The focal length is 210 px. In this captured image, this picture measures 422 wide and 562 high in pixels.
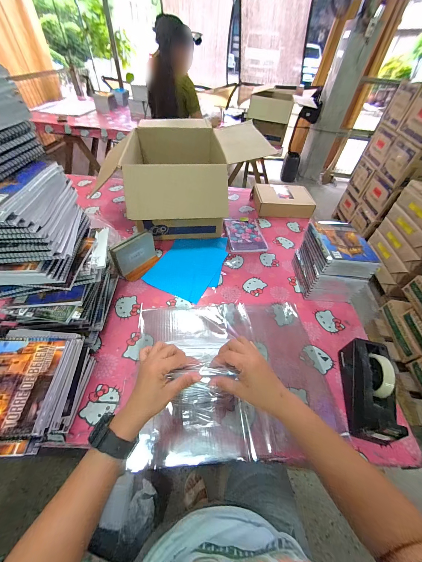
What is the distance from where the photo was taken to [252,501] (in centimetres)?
47.3

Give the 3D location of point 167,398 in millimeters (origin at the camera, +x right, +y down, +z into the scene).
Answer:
(-63, 171, 313)

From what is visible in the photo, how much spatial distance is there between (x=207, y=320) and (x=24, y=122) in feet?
1.835

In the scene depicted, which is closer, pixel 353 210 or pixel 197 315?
pixel 197 315

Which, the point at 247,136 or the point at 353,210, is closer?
the point at 247,136

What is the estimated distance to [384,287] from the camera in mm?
1746

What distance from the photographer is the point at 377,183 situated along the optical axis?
1.968m

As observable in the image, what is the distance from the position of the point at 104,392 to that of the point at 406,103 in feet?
8.853

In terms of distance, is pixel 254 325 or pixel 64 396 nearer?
pixel 64 396

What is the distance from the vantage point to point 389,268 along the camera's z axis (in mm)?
1708

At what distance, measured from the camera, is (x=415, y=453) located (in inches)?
18.32

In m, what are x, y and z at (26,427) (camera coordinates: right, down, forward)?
(-0.281, 0.223, 0.326)

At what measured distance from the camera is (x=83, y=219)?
496mm

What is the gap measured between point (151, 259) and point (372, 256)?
2.327ft

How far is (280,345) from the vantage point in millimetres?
614

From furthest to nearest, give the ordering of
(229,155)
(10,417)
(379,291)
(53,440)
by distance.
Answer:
(379,291) > (229,155) > (53,440) > (10,417)

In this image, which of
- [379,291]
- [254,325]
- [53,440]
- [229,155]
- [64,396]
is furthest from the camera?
[379,291]

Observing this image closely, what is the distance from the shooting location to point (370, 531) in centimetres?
25.6

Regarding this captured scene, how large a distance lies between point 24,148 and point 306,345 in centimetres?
74.7

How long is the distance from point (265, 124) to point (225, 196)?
1.495 m

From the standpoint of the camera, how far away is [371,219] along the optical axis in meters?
2.012

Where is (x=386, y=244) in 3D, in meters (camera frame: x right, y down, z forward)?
(1.499, -0.308, 1.833)

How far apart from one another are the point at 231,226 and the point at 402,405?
4.920ft
